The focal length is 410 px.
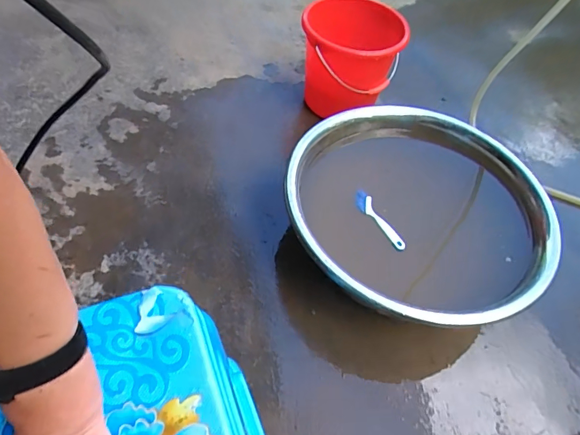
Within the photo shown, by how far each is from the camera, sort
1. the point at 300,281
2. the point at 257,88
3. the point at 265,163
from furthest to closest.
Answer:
the point at 257,88
the point at 265,163
the point at 300,281

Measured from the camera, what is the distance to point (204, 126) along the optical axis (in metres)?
1.318

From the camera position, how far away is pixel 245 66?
1.455 metres

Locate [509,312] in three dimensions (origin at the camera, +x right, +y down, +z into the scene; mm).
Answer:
(409, 177, 773)

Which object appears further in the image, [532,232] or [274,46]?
[274,46]

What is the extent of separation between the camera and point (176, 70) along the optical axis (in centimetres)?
140.6

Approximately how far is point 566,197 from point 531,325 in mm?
646

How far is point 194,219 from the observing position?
107.3cm

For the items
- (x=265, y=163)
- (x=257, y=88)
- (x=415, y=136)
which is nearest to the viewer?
(x=415, y=136)

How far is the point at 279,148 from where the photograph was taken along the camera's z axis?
1278 millimetres

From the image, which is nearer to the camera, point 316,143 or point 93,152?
point 316,143

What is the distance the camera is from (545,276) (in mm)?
825

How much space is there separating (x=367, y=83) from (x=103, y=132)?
0.792m

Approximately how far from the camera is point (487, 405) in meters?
0.856

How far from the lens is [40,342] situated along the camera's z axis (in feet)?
0.886

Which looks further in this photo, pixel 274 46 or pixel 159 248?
pixel 274 46

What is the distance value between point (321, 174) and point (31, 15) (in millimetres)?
1130

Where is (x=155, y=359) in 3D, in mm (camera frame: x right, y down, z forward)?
(-129, 135, 396)

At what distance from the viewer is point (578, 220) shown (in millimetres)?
1393

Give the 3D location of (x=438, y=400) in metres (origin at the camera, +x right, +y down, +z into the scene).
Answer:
(0.309, 0.381, 0.861)

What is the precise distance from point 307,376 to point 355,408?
11.4 centimetres

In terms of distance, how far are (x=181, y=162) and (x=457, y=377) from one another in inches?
35.13

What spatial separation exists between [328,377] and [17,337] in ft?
2.363
